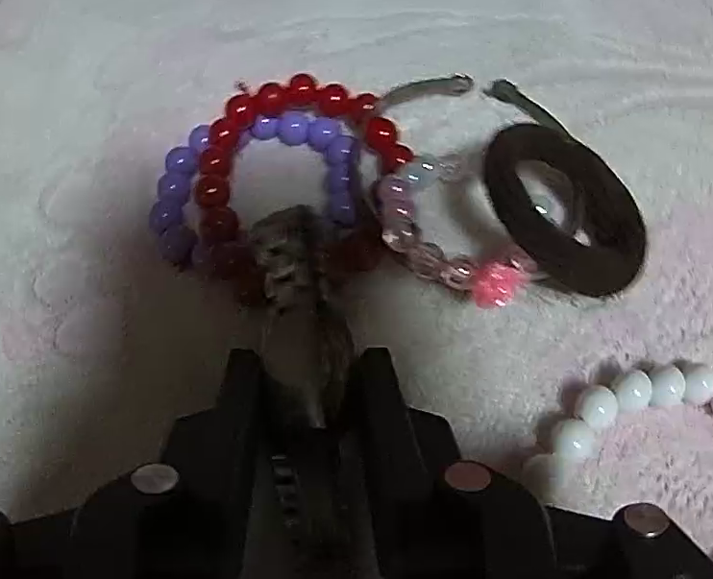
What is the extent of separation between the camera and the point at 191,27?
0.643ft

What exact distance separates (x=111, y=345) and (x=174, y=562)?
0.247ft

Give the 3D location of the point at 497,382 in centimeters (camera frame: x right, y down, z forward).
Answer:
(3.1, 2.1, 12.5)

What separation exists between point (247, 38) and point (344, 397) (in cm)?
13.7

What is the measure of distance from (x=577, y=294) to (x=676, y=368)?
31 millimetres

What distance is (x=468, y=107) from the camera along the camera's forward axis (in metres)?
0.166

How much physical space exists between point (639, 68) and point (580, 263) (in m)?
0.103

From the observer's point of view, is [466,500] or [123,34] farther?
[123,34]

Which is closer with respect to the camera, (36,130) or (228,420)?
(228,420)

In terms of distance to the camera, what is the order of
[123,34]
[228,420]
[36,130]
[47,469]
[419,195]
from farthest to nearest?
[123,34] → [36,130] → [419,195] → [47,469] → [228,420]

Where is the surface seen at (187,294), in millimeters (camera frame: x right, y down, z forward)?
(-41, 2, 139)

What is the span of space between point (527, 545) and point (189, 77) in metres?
0.169

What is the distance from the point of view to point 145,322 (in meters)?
0.135

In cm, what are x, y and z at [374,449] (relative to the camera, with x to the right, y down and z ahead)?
(0.3, 2.6, 9.2)

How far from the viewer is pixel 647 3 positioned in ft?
0.670

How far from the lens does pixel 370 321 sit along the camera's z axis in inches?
5.24

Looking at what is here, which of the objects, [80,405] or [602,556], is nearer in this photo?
[602,556]

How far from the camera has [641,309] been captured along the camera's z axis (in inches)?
5.20

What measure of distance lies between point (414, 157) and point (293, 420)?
0.257 feet

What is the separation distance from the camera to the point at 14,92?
18.3cm

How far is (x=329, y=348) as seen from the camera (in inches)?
4.62

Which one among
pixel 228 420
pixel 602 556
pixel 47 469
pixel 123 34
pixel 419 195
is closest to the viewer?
pixel 602 556

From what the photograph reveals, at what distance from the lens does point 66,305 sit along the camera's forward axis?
138mm
